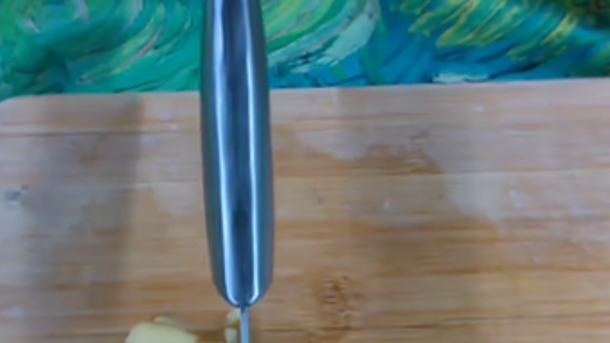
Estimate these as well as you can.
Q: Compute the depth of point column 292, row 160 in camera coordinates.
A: 31.7cm
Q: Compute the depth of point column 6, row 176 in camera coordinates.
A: 31.2cm
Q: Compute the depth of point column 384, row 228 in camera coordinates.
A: 31.0cm
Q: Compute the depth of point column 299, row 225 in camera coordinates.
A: 31.0cm
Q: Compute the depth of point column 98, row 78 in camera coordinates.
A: 33.5cm
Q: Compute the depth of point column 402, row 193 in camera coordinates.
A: 31.4cm
